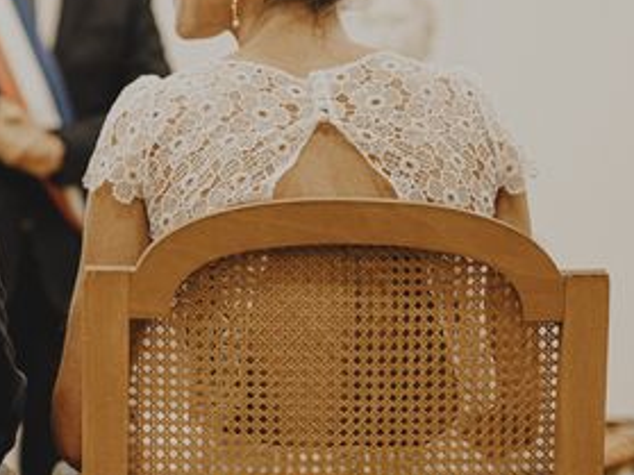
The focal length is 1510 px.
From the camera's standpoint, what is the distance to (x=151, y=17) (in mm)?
3275

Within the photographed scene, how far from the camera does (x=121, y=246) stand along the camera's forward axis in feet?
5.22

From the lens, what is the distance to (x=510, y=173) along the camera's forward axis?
1701 mm

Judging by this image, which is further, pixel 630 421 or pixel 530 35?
pixel 530 35

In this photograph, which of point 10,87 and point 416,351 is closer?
point 416,351

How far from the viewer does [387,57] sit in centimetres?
167

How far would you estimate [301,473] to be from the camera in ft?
4.55

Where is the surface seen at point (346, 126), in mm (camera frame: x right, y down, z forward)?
(31, -117, 1606)

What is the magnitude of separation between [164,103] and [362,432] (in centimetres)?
44

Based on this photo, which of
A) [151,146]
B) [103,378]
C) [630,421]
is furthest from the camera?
[630,421]

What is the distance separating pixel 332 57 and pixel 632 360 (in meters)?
2.75

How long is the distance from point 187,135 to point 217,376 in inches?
13.4

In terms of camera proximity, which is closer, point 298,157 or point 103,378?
point 103,378

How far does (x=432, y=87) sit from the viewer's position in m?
1.65

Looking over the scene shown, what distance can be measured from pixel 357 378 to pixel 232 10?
0.56 m

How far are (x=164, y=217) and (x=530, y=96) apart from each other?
8.81 ft

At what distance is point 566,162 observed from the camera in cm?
418

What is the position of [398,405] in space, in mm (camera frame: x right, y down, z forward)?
(74, 152, 1383)

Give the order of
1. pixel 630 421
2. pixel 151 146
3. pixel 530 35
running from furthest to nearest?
pixel 530 35
pixel 630 421
pixel 151 146

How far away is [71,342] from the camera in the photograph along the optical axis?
1535 millimetres

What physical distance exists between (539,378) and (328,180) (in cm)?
33

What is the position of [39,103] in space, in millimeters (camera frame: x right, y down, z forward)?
(-577, -280, 3121)

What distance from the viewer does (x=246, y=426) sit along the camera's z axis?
1.37 metres
